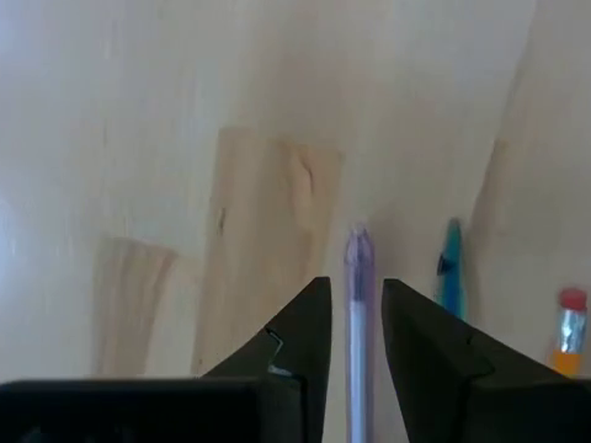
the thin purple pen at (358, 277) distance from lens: 0.142 m
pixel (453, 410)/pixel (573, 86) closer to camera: pixel (453, 410)
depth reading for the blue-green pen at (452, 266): 0.135 m
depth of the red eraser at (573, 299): 0.131 m
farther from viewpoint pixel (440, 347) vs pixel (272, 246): pixel (272, 246)
